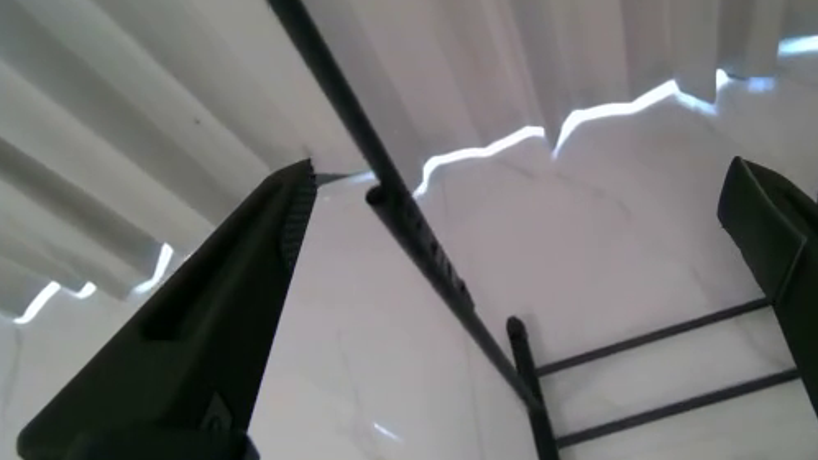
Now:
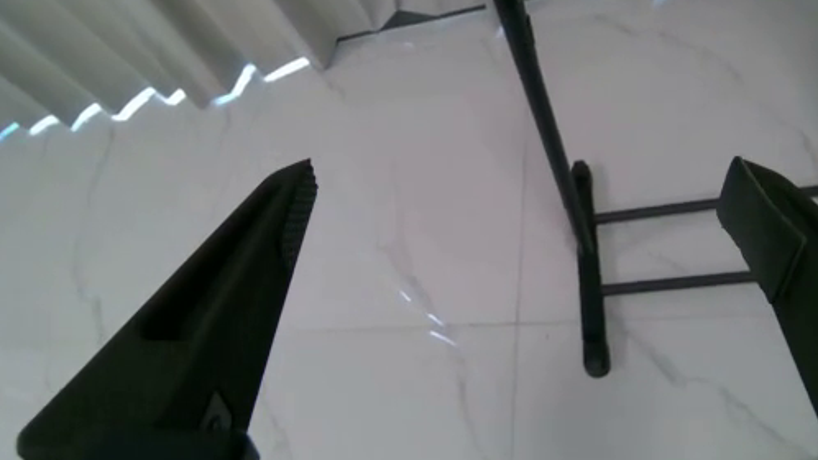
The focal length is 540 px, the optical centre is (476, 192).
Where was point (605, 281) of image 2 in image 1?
[557, 435]
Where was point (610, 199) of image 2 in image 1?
[546, 351]
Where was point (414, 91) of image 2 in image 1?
[344, 256]
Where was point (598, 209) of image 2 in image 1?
[538, 363]
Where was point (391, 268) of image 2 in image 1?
[356, 453]
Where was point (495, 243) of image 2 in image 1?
[451, 411]
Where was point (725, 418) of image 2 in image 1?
out of view
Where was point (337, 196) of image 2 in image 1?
[287, 381]
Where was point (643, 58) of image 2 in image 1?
[547, 202]
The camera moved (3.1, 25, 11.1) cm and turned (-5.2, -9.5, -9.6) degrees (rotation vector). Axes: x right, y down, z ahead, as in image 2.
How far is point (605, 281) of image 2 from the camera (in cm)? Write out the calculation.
In image 1: (557, 435)
Lens distortion: small
Corrected for the turn = (557, 435) rotated by (5.2, 9.5, 9.6) degrees = (608, 402)
Parallax in y = 402 - 281 = 121 px
Pixels from centre = 402 - 192 = 210 px
Depth = (focal length * move down - pixels from centre * move ahead) / parallax = (540 * 25 - 210 * 11.1) / 121 = (13500 - 2331) / 121 = 11169 / 121 = 92.3 cm
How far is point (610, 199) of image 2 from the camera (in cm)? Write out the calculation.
In image 1: (546, 351)
Lens distortion: small
Corrected for the turn = (546, 351) rotated by (5.2, 9.5, 9.6) degrees = (613, 320)
Parallax in y = 320 - 199 = 121 px
Pixels from centre = 320 - 192 = 128 px
Depth = (focal length * move down - pixels from centre * move ahead) / parallax = (540 * 25 - 128 * 11.1) / 121 = (13500 - 1420.8) / 121 = 12079.2 / 121 = 99.8 cm
